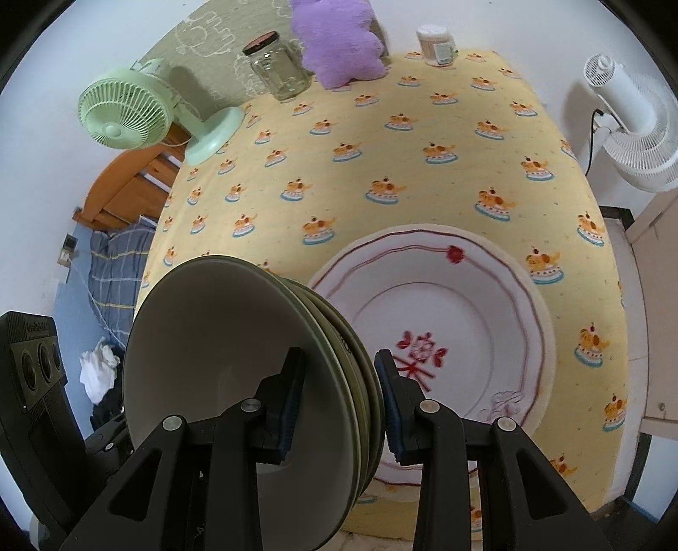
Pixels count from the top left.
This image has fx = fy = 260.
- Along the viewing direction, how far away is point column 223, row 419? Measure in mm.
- Point column 223, row 419 sits about 67 millimeters away.
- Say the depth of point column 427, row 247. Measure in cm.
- That's 17.5 centimeters.
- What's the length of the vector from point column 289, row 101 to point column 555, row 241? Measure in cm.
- Around 48.1 centimeters, point to point.
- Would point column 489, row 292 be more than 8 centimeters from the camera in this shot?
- Yes
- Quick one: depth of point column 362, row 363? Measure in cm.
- Depth: 9.3 centimeters.
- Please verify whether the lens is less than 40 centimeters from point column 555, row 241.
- Yes
